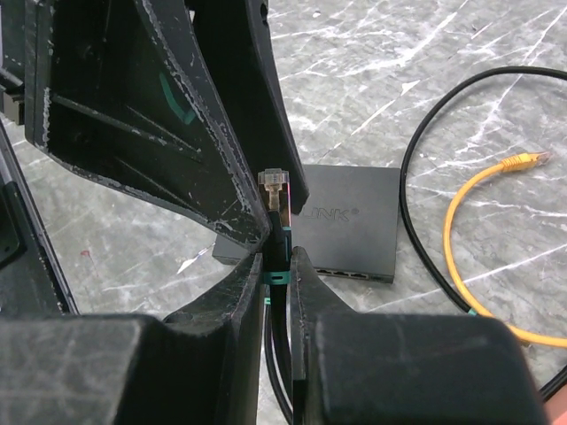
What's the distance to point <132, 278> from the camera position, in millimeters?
351 millimeters
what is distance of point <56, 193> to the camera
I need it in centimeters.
42.5 centimeters
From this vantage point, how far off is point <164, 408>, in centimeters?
4.4 centimeters
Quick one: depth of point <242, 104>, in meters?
0.144 meters
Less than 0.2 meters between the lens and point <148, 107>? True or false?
true
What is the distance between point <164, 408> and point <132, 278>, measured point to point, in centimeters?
34.2 centimeters
